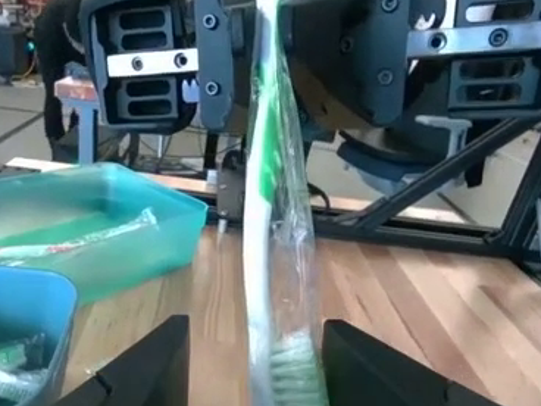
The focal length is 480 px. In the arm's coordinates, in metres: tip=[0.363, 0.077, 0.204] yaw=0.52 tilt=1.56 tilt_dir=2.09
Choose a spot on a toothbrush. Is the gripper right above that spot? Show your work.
Toothbrush: pixel (288, 390)
Going straight down, the gripper lands at: (258, 347)
Gap right in the image ≈ 0.005 m
Gap up in the image ≈ -0.011 m
Image right, in the arm's axes = (cos(yaw), sin(yaw)) = (cos(0.52), sin(0.52)) = (0.868, 0.497)
Image up, in the arm's axes = (-sin(yaw), cos(yaw)) = (-0.497, 0.868)
Move = gap right × image right + gap up × image up = 0.005 × (0.868, 0.497) + (-0.011) × (-0.497, 0.868) = (0.010, -0.007) m
New position = tip + move = (0.363, 0.077) + (0.010, -0.007) = (0.373, 0.070) m
Length of the move = √(0.010² + (-0.007)²) = 0.012 m
Lined up (within 0.02 m)? 0.012 < 0.02, so yes
